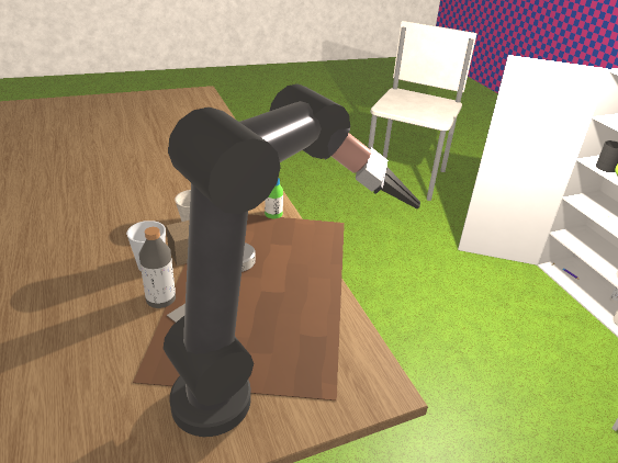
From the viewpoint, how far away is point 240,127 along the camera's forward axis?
0.701m

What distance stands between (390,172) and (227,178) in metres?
0.485

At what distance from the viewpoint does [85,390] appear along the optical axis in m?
1.013

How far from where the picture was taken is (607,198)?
2.303 m

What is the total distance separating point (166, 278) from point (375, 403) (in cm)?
51.0

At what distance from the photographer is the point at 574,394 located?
1.906 metres

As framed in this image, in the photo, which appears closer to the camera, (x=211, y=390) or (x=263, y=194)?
(x=263, y=194)

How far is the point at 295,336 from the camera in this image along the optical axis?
1.142 metres

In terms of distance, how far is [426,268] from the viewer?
2.458 metres

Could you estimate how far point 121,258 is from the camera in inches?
52.30

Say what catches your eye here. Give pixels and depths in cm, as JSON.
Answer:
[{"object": "bottle", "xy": [157, 270], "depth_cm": 113.1}]

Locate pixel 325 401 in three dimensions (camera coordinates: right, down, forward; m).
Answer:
(0.032, 0.321, 1.015)

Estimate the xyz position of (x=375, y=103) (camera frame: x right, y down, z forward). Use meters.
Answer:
(0.371, -0.711, 2.883)

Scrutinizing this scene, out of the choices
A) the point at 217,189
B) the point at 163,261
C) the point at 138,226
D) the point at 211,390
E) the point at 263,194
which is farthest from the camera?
the point at 138,226

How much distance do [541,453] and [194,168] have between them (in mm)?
1580

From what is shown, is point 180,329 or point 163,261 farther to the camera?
point 163,261

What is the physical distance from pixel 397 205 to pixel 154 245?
1966 millimetres

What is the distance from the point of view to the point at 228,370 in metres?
0.882
